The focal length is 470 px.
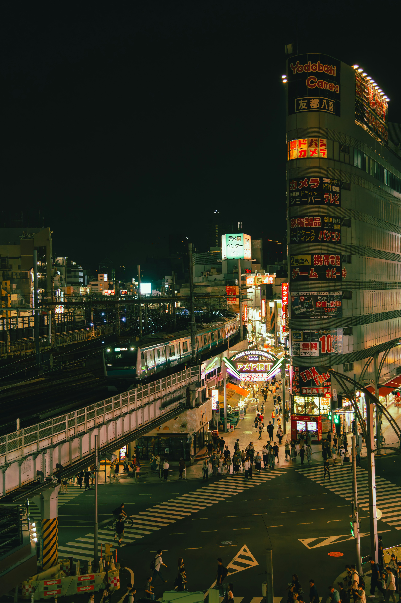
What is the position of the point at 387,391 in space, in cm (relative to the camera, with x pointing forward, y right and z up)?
(3382, 1345, -647)

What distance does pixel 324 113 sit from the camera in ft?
128

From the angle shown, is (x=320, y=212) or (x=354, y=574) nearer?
(x=354, y=574)

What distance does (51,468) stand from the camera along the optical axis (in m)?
16.4

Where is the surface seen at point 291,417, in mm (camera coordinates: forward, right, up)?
(37502, 7230, -9231)

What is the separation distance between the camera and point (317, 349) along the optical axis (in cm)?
3907

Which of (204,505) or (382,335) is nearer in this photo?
(204,505)

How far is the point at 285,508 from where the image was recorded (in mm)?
23718

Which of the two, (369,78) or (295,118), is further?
(369,78)

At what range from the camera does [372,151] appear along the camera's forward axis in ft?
153

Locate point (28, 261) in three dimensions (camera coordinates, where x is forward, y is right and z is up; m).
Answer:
(78.58, -28.79, 6.63)

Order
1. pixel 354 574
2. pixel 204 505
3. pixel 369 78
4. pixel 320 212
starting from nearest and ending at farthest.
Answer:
pixel 354 574 → pixel 204 505 → pixel 320 212 → pixel 369 78

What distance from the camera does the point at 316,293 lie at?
128 ft

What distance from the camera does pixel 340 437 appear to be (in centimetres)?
3537

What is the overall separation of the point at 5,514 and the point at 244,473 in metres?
19.1

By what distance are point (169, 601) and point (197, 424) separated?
17772 mm

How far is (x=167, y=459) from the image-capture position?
3251 centimetres

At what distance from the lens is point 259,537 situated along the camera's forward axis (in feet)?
66.6

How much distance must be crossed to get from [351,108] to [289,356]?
74.0 feet

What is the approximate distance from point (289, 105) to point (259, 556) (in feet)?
110

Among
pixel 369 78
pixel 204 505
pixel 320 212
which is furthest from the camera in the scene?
pixel 369 78

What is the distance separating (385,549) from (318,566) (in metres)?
2.77

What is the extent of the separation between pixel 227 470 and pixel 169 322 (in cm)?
5056
